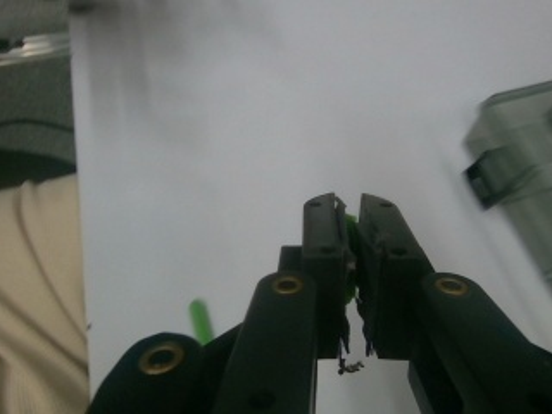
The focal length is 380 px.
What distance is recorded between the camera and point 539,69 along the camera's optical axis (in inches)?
10.10

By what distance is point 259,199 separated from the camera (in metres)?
0.225

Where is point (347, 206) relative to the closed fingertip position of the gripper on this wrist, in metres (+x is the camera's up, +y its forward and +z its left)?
(0.007, 0.109, -0.024)

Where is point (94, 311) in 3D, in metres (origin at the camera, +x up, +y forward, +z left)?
(-0.054, 0.203, 0.094)

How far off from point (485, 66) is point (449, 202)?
0.396ft

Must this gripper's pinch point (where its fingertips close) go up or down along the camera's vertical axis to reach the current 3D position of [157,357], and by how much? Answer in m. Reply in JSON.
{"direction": "down", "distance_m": 0.017}

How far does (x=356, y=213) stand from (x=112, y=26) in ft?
0.768

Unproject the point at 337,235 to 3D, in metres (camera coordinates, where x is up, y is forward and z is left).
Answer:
(-0.006, 0.084, -0.014)

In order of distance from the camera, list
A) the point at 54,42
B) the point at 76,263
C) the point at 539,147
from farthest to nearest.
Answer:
the point at 54,42
the point at 76,263
the point at 539,147

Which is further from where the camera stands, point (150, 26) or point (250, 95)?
point (150, 26)

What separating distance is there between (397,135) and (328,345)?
191 millimetres

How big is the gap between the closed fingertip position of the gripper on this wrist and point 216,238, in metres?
0.118

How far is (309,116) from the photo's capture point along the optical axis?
0.818 feet

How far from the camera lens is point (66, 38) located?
1150 millimetres

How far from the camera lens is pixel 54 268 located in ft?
0.921

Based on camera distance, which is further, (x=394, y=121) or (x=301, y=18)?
(x=301, y=18)

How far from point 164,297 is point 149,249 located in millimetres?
30

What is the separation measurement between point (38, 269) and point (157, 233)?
0.394 ft

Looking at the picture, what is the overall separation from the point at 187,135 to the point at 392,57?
157mm

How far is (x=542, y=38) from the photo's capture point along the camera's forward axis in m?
0.269

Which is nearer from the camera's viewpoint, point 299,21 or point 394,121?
point 394,121

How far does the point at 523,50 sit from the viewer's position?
265 millimetres

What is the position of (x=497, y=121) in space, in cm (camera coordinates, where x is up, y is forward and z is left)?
(4.7, 19.5, -12.2)

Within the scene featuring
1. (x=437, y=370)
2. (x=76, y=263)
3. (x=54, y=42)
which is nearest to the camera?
(x=437, y=370)

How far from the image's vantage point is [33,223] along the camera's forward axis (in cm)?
29.3

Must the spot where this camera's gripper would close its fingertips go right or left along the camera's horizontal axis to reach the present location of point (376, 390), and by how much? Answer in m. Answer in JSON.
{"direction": "right", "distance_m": 0.030}

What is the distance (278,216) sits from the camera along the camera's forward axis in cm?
22.0
